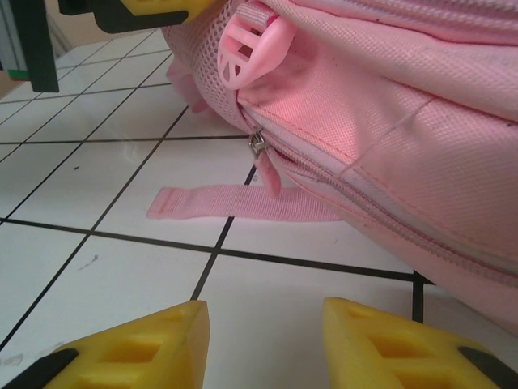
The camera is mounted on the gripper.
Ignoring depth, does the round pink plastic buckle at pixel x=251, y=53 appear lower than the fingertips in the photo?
no

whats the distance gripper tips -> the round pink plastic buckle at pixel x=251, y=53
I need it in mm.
94

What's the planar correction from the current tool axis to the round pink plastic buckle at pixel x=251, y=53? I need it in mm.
5 to the left, then 67 up

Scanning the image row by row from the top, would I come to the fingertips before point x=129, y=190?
no

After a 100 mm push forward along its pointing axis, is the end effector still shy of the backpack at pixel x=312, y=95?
no

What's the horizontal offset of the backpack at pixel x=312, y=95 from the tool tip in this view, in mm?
19 to the right

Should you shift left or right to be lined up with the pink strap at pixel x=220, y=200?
left

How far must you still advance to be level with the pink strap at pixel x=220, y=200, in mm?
111

